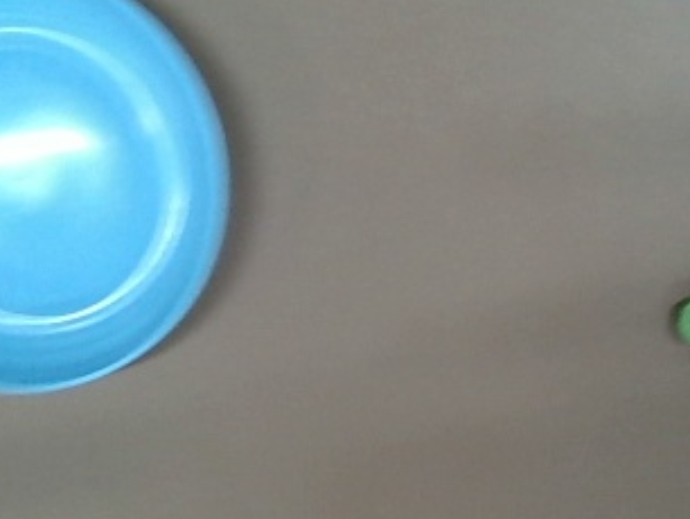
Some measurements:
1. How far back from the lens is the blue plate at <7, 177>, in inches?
Roughly 17.0 inches.
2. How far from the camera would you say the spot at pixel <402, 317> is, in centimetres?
Maybe 43.9 centimetres.
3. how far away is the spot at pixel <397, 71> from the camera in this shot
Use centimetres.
42.2 centimetres or so.
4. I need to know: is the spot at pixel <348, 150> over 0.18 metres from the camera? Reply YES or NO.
YES.
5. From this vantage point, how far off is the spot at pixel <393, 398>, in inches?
Somewhere near 17.5 inches.
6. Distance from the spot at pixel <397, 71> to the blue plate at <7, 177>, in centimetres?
Around 19.3 centimetres, point to point.
